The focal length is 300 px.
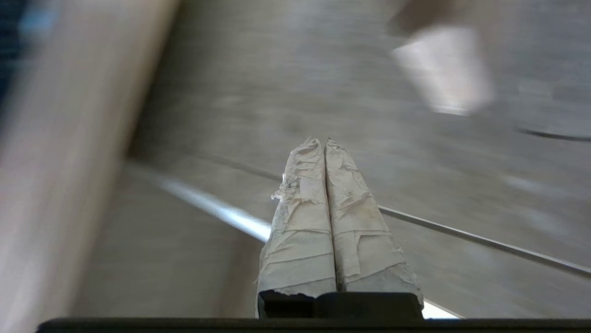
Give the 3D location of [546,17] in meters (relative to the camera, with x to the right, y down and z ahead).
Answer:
(0.184, -0.111, 0.212)

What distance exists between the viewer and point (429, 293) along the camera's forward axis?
22.7 centimetres

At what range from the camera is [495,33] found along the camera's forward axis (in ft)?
0.76

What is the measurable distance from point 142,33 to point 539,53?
0.55m

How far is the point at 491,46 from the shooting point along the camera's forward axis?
0.765ft

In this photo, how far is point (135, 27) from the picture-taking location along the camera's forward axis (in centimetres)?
49.6

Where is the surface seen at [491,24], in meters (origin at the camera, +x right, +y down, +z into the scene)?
(0.160, -0.117, 0.236)

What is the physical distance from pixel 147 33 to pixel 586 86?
57.2cm

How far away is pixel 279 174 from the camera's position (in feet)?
1.12

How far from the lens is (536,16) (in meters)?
0.22

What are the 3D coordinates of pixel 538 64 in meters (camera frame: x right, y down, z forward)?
(0.177, -0.076, 0.210)

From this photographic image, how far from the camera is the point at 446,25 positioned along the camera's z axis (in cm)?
26.0

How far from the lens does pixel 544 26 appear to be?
212mm

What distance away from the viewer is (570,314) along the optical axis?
17.4 cm
